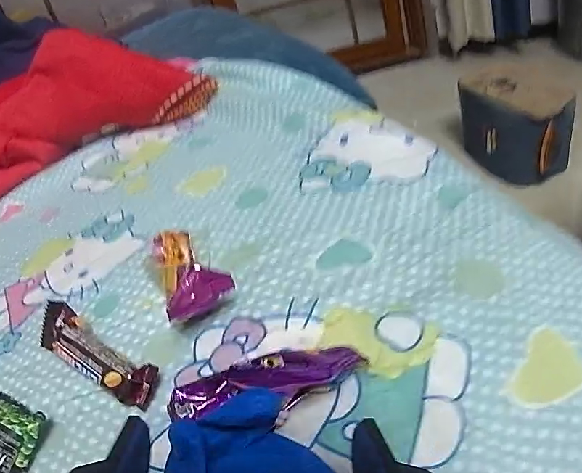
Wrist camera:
[request] The spot at (217, 17) nearer to the lens than the spot at (577, 294)?
[reply] no
[request] Of the spot at (548, 323) and the spot at (242, 11), which sits deeper in the scene?
[reply] the spot at (242, 11)
[request] Quick one: the spot at (455, 186) nearer the lens than the spot at (362, 350)?
[reply] no
[request] I want to know how far the spot at (103, 384) is from the camera. Measure in millimeters.
[reply] 180 mm
[request] Estimate the real-world distance between the spot at (548, 323) and the spot at (577, 294). Measure in millimeters.
[reply] 24 mm
